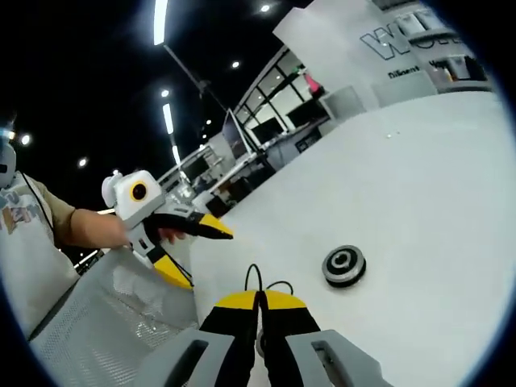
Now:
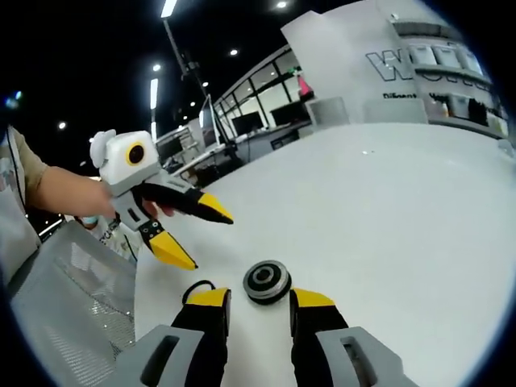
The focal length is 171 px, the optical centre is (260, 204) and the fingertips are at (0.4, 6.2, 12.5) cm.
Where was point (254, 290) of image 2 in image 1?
[332, 277]
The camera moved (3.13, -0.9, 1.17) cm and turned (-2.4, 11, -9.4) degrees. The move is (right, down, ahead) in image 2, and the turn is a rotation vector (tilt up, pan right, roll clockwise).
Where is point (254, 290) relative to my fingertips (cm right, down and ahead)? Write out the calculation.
Match in image 1: (332, 277)
Lens distortion: too large to triangulate
Depth ~ 13.2 cm
Right of the camera ~ -0.5 cm
Down from the camera ~ 7.3 cm
From the fingertips = (right, down, depth) - fingertips = (-0.5, 7.3, 13.2) - (0.4, 6.2, 12.5) = (-0.9, 1.1, 0.7) cm
Would closing now pinch that exact spot? maybe
